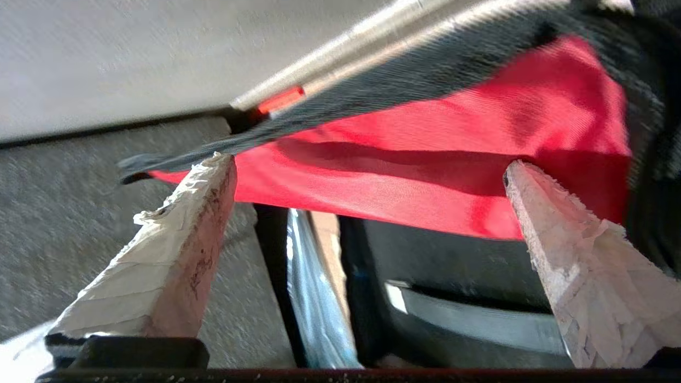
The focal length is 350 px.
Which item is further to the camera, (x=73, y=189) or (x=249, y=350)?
(x=249, y=350)

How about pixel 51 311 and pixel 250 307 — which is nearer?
pixel 51 311

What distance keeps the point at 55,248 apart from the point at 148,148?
202 mm

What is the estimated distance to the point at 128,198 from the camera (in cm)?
58.8

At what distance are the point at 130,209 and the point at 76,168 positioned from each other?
0.321 feet

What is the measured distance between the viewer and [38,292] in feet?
1.715

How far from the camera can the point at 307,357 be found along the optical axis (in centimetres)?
81.0

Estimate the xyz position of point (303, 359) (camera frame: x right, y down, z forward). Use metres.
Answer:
(-0.086, 0.389, 0.816)

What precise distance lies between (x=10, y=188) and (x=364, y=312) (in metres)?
0.529

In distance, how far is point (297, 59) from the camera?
0.457 metres

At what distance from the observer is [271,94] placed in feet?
2.146

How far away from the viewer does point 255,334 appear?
74.8cm

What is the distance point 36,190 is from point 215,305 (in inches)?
13.83

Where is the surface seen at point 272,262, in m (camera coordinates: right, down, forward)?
(-0.151, 0.157, 0.784)

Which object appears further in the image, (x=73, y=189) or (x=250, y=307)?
(x=250, y=307)

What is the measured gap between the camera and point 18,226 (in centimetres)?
51.0

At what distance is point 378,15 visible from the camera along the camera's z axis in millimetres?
352
